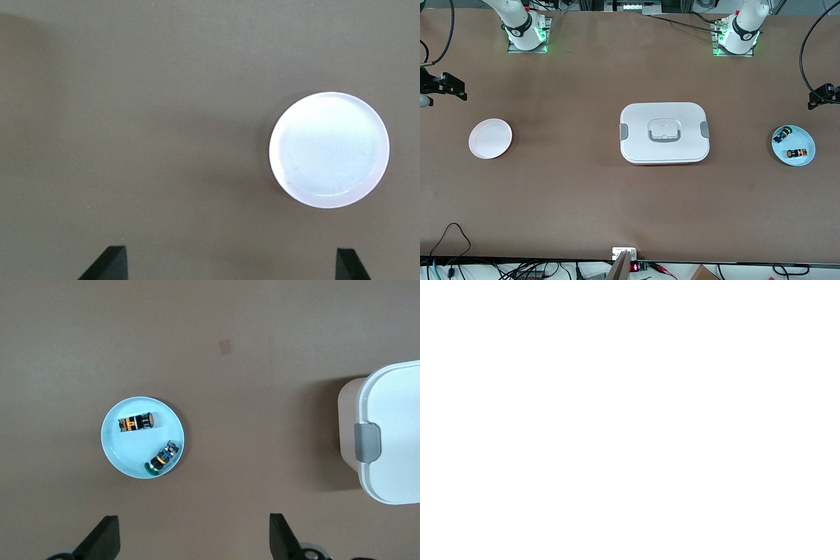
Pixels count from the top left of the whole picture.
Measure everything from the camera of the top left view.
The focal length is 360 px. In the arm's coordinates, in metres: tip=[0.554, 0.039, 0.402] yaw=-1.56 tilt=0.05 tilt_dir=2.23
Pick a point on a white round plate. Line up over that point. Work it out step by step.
White round plate: at (330, 150)
Going straight down, the gripper lands at: (259, 127)
Gap right in the picture ~ 0.112 m
Gap up in the picture ~ -0.036 m
Picture right, in the arm's axes = (cos(yaw), sin(yaw)) = (cos(-1.56), sin(-1.56)) = (0.011, -1.000)
Picture up, in the arm's axes = (-sin(yaw), cos(yaw)) = (1.000, 0.011)
Move = gap right * picture right + gap up * picture up = 0.112 * (0.011, -1.000) + (-0.036) * (1.000, 0.011) = (-0.035, -0.112) m
New position = tip + move = (0.554, 0.039) + (-0.035, -0.112) = (0.519, -0.073) m
Length of the move = sqrt((-0.035)**2 + (-0.112)**2) = 0.117 m
Lined up before moving (within 0.02 m)? 0.117 >= 0.02, so no
